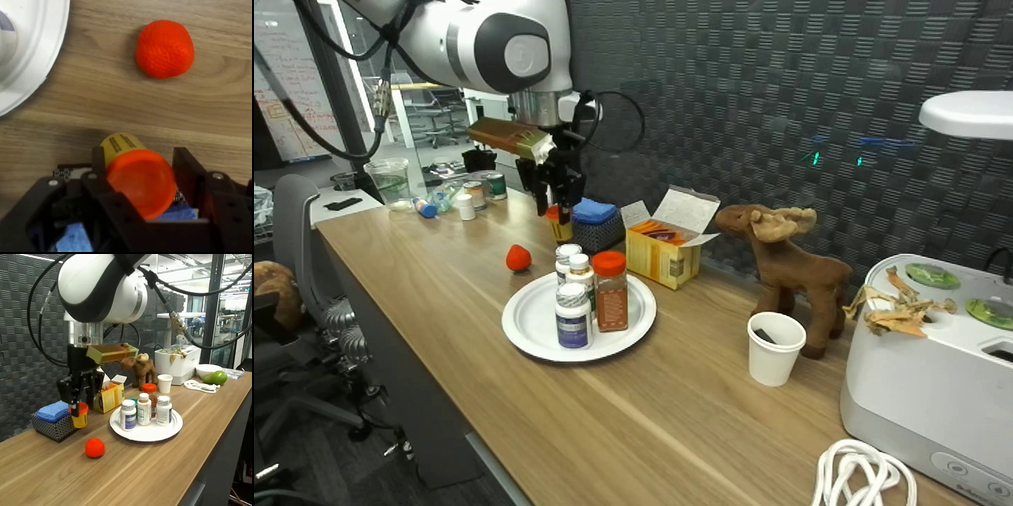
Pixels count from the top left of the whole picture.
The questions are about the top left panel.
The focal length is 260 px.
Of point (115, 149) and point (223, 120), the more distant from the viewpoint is point (223, 120).
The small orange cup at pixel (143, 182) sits 7 inches from the camera.
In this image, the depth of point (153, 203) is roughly 7 inches.
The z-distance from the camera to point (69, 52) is 8 inches.
